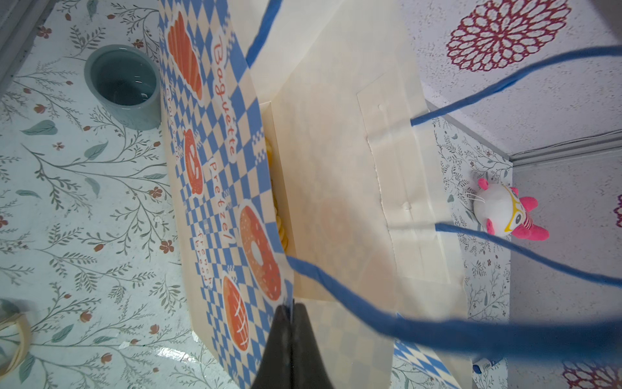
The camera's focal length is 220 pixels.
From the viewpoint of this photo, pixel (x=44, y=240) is 27.4 cm away.
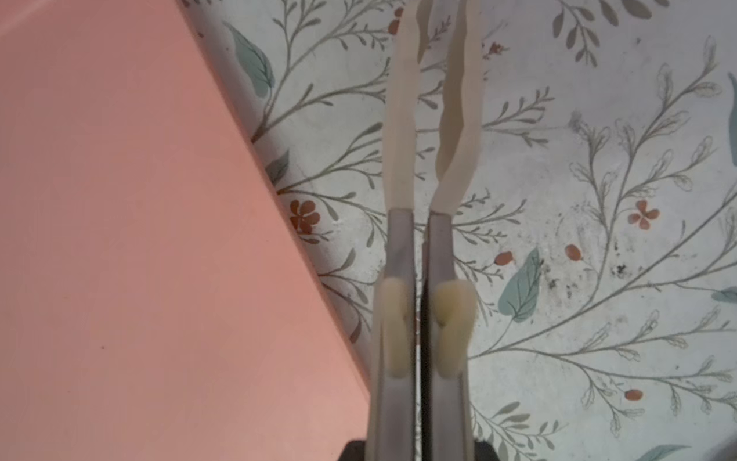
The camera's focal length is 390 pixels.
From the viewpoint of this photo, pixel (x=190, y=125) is 18.8 cm away.
